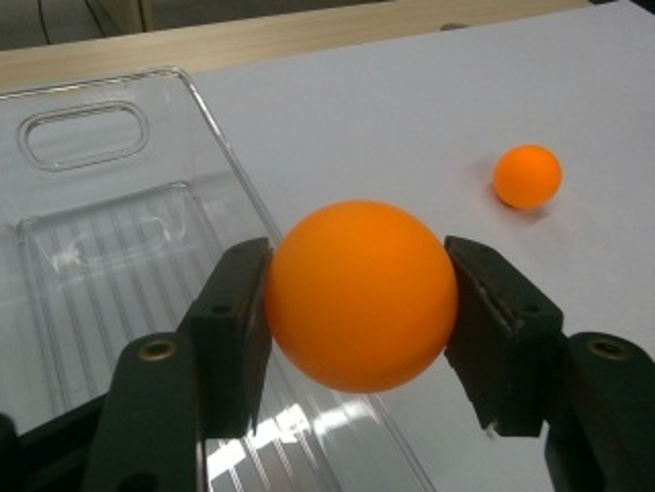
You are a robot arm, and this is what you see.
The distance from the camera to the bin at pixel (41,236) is 22.3 cm.
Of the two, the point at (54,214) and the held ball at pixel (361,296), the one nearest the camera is the held ball at pixel (361,296).
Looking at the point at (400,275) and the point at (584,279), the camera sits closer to the point at (400,275).
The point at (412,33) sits 45.6 cm from the camera.
